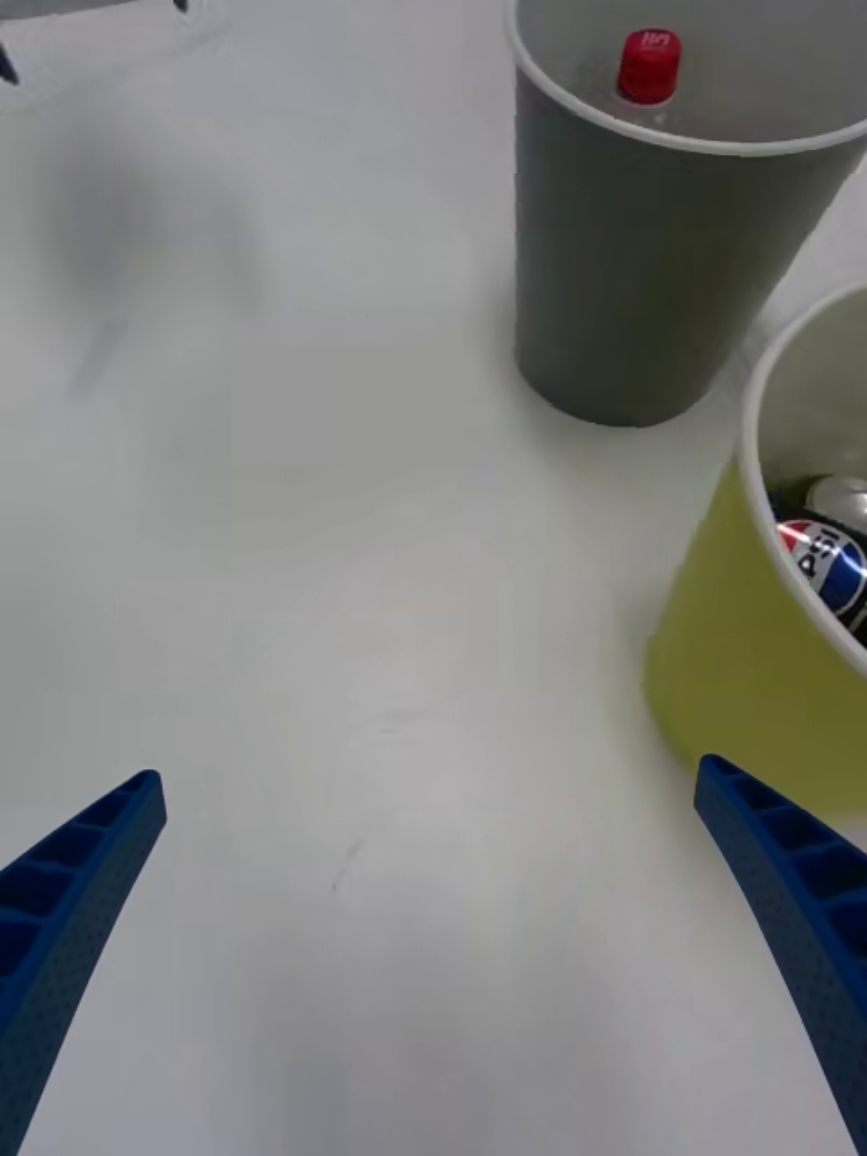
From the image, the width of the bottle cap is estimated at 0.032m.
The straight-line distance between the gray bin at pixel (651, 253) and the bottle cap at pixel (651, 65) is 0.098m.
